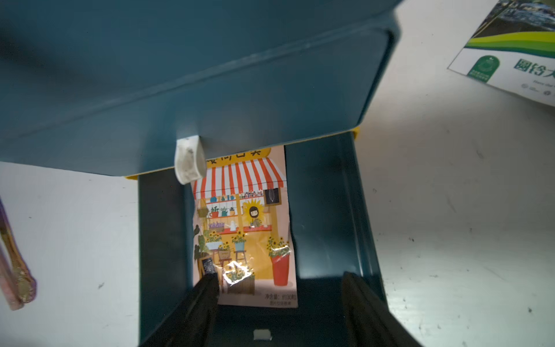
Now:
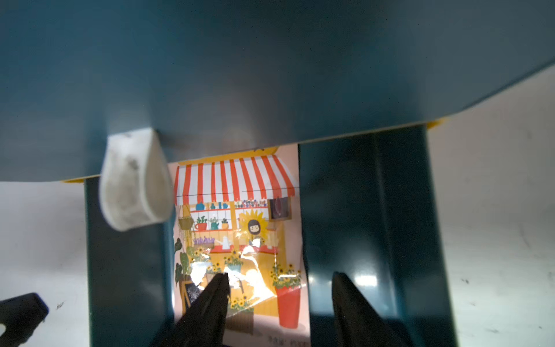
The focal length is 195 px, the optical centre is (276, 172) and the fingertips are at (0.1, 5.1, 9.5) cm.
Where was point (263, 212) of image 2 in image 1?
[260, 200]
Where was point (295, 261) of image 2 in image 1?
[285, 235]
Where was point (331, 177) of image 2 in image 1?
[309, 172]
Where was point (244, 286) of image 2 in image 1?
[247, 258]
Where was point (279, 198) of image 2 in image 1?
[271, 189]
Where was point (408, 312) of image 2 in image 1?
[369, 271]
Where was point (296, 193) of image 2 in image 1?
[284, 184]
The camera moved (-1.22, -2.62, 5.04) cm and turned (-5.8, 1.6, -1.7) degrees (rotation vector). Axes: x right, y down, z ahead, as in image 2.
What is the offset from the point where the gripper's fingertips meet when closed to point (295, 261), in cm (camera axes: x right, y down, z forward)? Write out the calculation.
In image 1: (285, 235)
Lens distortion: small
Corrected for the turn = (285, 235) rotated by (5.8, -1.6, 1.7) degrees = (278, 214)
Disparity in y = 214 - 261 = -47 px
Pixels from centre = 214 - 172 = 42 px
Depth = (focal length * move down - pixels from centre * move ahead) / disparity = (195 * (-2.62) - 42 * 5.04) / (-47) = (-510.9 - 211.68) / (-47) = -722.58 / (-47) = 15.4 cm
Right of the camera ≈ 1.5 cm
Down from the camera ≈ 6.6 cm
Offset = (right, down, depth) - fingertips = (1.5, 6.6, 15.4) - (0.1, 5.1, 9.5) = (1.4, 1.5, 5.9) cm
If I closed now, would that point be between the fingertips? no
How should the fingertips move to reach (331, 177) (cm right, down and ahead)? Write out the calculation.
In image 1: (309, 172)
Lens distortion: small
Corrected for the turn = (309, 172) rotated by (5.8, -1.6, 1.7) degrees = (304, 153)
Disparity in x = 304 - 331 = -27 px
Pixels from centre = 304 - 276 = 28 px
Depth = (focal length * move right - pixels from centre * move ahead) / disparity = (195 * (-1.22) - 28 * 5.04) / (-27) = (-237.9 - 141.12) / (-27) = -379.02 / (-27) = 14.0 cm
Right of the camera = (x - centre x) * depth / focal length = (331 - 276) * 14.0 / 195 = 3.9 cm
Down from the camera = (y - centre y) * depth / focal length = (177 - 172) * 14.0 / 195 = 0.4 cm
Offset = (right, down, depth) - fingertips = (3.9, 0.4, 14.0) - (0.1, 5.1, 9.5) = (3.8, -4.7, 4.5) cm
If I closed now, would that point be between the fingertips? no
